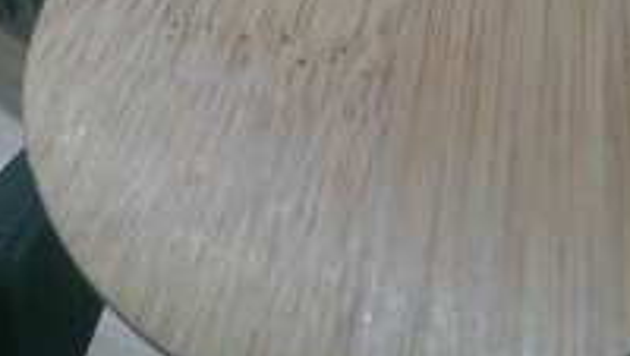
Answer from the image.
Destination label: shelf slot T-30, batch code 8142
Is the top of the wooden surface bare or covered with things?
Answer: The top of the wooden surface is bare.
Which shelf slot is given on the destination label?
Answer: Shelf slot T-30
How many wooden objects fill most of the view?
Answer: Just one.
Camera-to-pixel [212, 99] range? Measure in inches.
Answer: 2.4 in.
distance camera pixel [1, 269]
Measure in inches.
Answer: 2.7 in.
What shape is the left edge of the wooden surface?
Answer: The left edge is a smooth, rounded curve.
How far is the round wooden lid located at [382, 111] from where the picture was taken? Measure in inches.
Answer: 2.4 in.
